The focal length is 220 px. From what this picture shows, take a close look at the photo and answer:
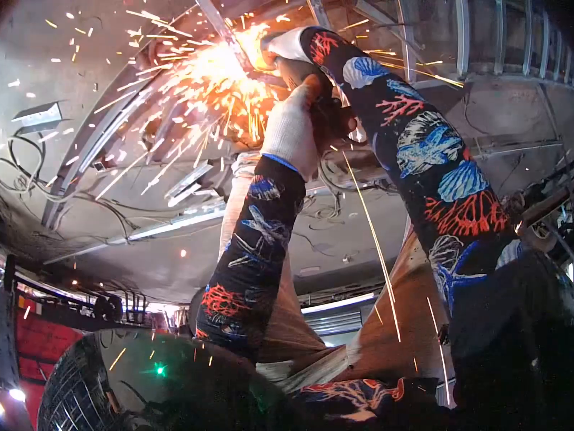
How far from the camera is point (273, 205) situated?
24.8 centimetres

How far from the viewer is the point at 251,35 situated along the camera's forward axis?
0.361 m

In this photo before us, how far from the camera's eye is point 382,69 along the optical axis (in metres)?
0.188

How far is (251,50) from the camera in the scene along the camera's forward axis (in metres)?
0.380
